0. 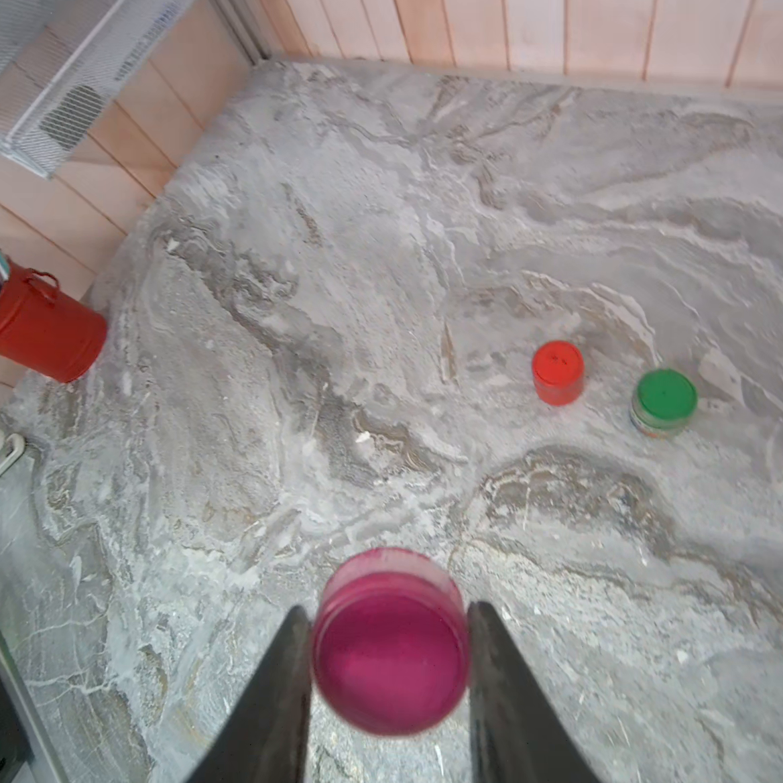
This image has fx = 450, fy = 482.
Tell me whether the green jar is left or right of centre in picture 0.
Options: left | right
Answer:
right
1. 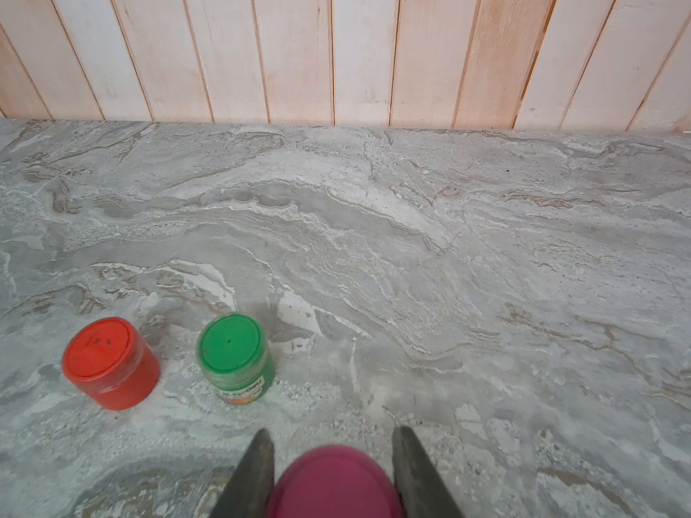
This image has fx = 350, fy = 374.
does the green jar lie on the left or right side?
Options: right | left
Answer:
left
